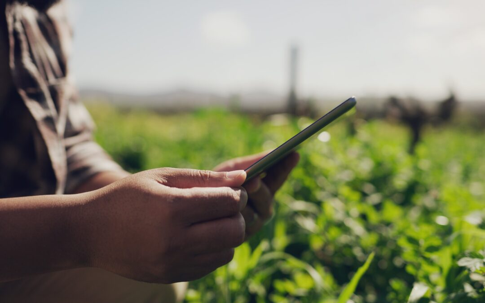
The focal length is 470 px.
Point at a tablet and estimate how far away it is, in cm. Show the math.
Pixel: (297, 139)
Opposite edges: (246, 176), (355, 98)
Size in the image = sqrt((355 - 246)^2 + (176 - 98)^2) = 134 px
Real size ≈ 11.5 cm
Depth = focal length * real size / size in the image = 470 * 11.5 / 134 = 40.3 cm
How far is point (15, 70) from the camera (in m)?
0.536
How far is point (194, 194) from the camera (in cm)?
35.8
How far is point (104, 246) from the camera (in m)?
0.362
